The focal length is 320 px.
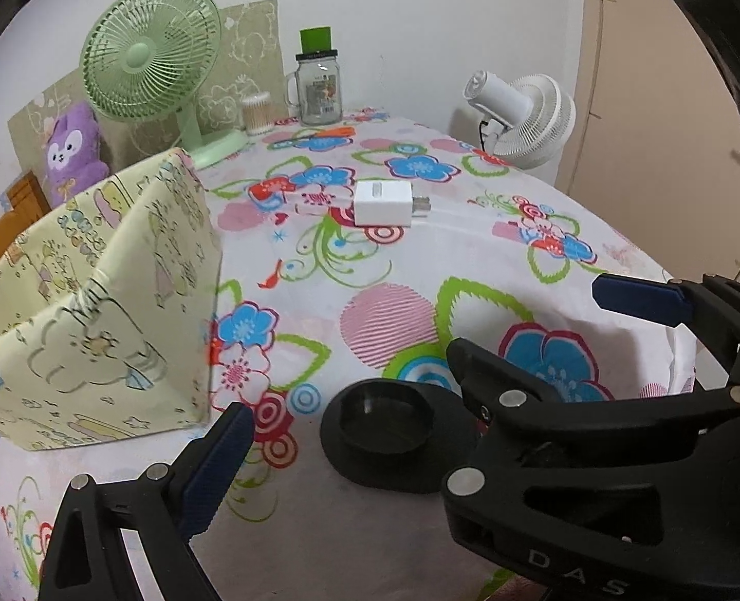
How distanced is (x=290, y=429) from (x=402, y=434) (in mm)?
53

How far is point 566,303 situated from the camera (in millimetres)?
183

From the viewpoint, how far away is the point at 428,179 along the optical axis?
311mm

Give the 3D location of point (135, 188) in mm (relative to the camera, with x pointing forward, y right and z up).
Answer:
(169, -166, 82)

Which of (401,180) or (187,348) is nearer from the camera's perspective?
(187,348)

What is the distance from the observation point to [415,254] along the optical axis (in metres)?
0.223

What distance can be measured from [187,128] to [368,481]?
544mm

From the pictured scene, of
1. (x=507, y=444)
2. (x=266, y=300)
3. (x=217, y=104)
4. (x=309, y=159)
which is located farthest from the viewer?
(x=217, y=104)

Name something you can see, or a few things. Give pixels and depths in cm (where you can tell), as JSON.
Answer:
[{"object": "yellow patterned fabric box", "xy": [92, 317]}, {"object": "white charger plug", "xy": [383, 204], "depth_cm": 23.4}, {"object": "black round disc", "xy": [385, 430], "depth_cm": 13.1}]

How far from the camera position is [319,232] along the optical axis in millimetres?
248

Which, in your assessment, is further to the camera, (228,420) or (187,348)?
(187,348)

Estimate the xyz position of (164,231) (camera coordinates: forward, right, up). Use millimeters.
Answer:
(127, -99, 35)

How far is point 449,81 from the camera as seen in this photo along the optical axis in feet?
2.220

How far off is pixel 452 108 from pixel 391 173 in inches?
23.88

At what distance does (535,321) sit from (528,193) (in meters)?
0.189

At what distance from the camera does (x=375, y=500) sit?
0.114 m

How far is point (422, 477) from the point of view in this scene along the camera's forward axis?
11.6cm

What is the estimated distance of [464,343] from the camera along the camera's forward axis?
0.106 metres
